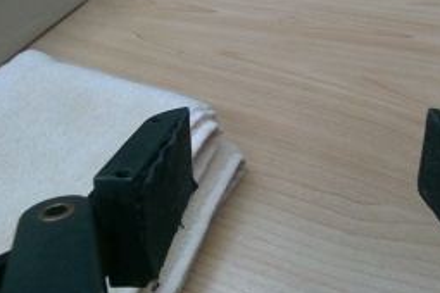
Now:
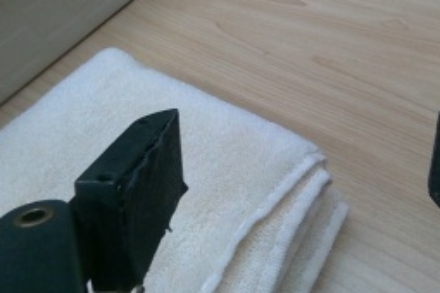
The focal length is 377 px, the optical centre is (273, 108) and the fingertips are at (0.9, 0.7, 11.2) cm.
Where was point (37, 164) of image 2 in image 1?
out of view
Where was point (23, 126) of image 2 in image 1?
out of view
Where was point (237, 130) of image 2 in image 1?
[139, 98]
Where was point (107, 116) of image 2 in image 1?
[25, 101]
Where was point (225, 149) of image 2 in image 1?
[129, 114]
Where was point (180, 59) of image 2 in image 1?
[103, 65]
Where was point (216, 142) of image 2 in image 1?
[121, 108]
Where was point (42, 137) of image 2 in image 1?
out of view
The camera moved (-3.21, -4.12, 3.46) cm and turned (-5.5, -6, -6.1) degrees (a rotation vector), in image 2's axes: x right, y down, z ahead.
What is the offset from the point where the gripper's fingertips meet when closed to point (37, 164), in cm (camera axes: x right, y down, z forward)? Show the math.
Match in image 1: out of view, so can't triangulate
Estimated depth ≈ 17.1 cm
Right of the camera ≈ -10.9 cm
Down from the camera ≈ 2.6 cm
From the fingertips = (right, down, depth) − fingertips = (-10.9, 2.6, 17.1) − (0.9, 0.7, 11.2) = (-11.8, 1.9, 5.9) cm
Between the fingers? no
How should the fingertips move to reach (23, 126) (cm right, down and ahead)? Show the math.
Match in image 1: out of view, so can't triangulate
Estimated depth ≈ 18.6 cm
Right of the camera ≈ -12.5 cm
Down from the camera ≈ 0.9 cm
From the fingertips = (right, down, depth) − fingertips = (-12.5, 0.9, 18.6) − (0.9, 0.7, 11.2) = (-13.4, 0.2, 7.4) cm
Between the fingers? no
